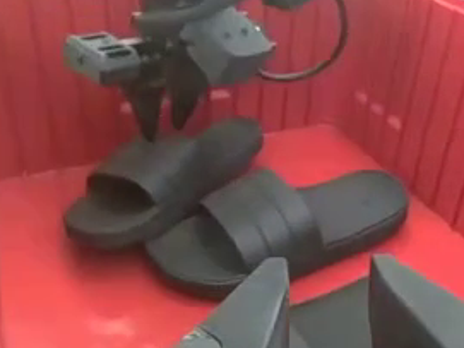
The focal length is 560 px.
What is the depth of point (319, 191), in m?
0.514
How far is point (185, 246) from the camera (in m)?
0.449
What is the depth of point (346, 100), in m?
0.647
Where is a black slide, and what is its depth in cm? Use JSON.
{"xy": [148, 184], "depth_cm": 45.4}
